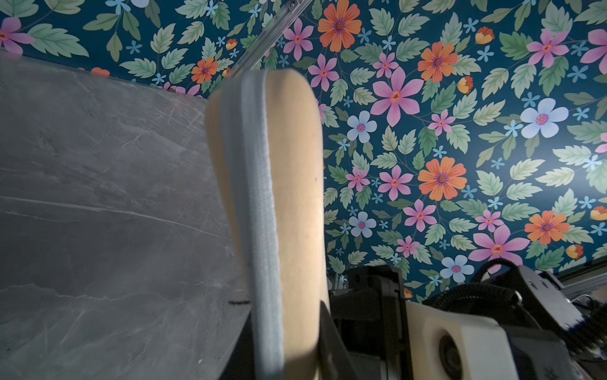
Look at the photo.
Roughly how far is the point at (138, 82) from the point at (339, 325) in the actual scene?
622 millimeters
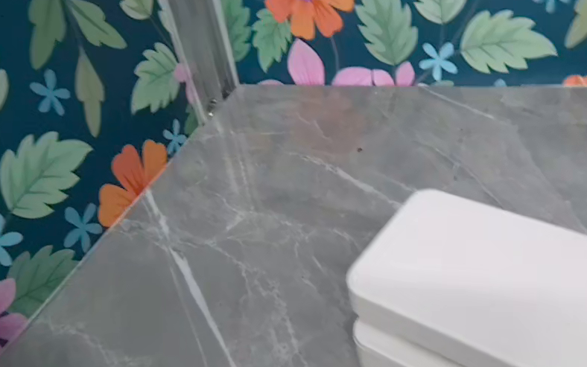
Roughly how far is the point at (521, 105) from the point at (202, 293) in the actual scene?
277 millimeters
